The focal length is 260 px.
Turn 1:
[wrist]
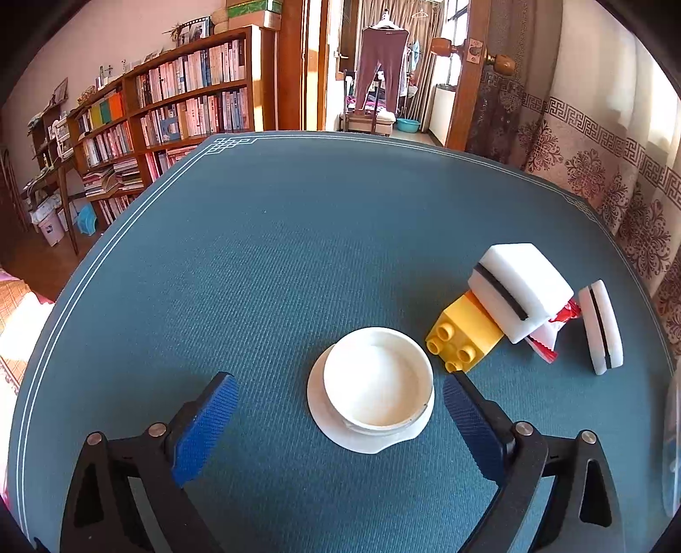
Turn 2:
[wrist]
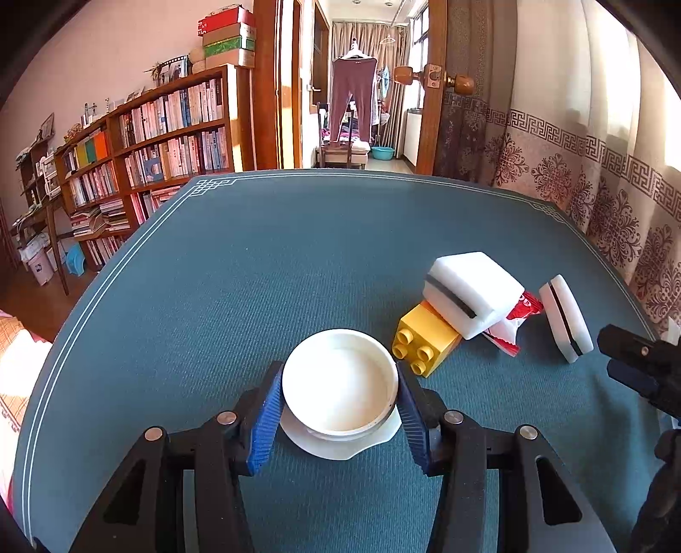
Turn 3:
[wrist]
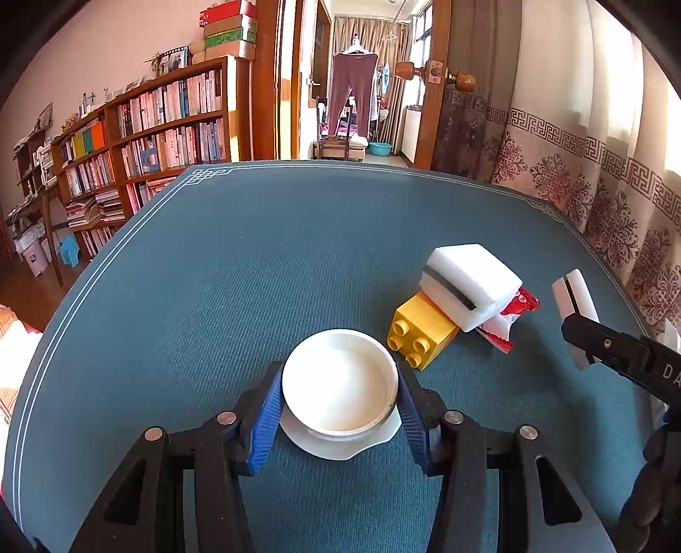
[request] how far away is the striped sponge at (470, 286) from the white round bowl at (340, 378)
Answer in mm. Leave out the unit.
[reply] 81
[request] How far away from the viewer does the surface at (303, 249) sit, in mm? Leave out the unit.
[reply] 234
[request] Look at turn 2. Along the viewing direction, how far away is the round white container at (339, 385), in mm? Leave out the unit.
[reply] 109
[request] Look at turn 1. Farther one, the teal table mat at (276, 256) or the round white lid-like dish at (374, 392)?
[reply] teal table mat
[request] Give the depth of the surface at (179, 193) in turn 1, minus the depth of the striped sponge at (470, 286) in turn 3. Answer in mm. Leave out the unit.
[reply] 126
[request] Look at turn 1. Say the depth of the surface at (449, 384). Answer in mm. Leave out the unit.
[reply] 103
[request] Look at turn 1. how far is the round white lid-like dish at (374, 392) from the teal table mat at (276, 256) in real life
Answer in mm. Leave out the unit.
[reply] 124
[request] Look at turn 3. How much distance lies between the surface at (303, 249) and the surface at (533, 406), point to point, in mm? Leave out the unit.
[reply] 227
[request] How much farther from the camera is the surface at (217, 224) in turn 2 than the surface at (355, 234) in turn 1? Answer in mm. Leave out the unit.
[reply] 83
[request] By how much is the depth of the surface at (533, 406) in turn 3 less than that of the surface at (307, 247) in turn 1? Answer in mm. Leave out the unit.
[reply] 62
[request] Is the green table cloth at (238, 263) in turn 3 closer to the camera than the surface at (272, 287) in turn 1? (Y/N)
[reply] N
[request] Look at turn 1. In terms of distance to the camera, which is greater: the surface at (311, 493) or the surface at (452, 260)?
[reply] surface at (452, 260)
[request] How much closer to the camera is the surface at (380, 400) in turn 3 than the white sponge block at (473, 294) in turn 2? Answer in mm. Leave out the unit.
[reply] 25
